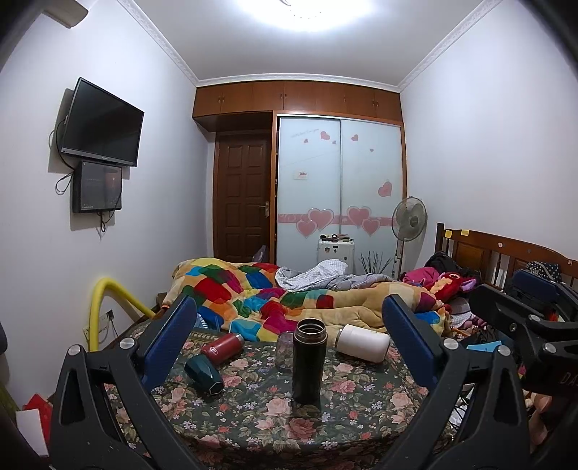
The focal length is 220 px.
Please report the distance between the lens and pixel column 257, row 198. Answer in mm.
3036 mm
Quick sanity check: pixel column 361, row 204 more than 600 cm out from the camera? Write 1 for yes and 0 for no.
0
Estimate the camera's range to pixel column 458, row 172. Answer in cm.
134.9 cm
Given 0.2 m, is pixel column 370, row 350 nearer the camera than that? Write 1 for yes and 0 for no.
0
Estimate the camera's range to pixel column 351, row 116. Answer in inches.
88.9 in
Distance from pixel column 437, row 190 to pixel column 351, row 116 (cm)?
128.6 cm
